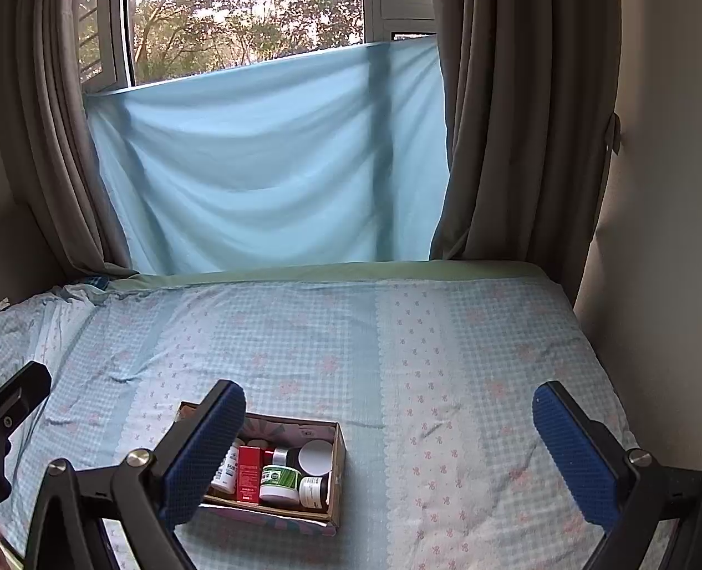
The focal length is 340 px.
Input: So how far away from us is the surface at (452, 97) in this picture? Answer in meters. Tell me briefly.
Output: The surface at (452, 97) sits 0.740m from the camera.
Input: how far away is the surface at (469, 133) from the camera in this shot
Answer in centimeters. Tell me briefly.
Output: The surface at (469, 133) has a depth from the camera of 73.5cm.
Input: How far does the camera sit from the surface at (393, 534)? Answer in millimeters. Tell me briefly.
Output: From the lens, the surface at (393, 534) is about 445mm away.
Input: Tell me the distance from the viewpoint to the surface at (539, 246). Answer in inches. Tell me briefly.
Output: The z-distance from the camera to the surface at (539, 246) is 37.6in.
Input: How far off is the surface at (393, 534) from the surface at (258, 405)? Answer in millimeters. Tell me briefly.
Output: From the surface at (258, 405) to the surface at (393, 534) it is 376mm.
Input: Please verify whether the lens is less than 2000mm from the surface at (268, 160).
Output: Yes
